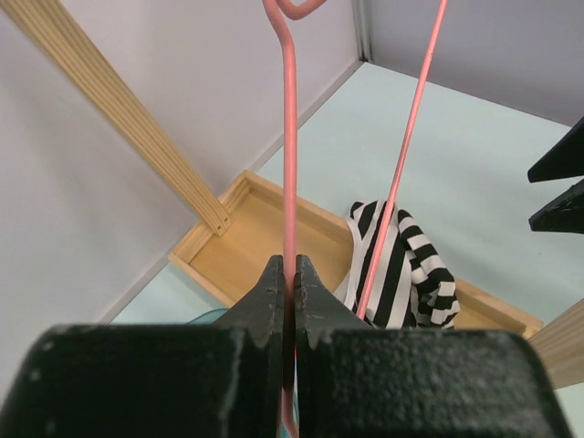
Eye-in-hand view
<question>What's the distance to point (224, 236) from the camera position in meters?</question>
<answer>0.724 m.</answer>
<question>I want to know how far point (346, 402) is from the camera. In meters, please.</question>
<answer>0.031 m.</answer>
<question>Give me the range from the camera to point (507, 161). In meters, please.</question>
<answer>0.649 m.</answer>
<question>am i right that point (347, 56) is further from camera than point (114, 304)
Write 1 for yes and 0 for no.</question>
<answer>1</answer>
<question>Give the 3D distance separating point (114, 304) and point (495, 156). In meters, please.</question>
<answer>0.798 m.</answer>
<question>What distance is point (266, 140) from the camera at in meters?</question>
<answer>0.820 m.</answer>
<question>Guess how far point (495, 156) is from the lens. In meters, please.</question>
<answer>0.659 m.</answer>
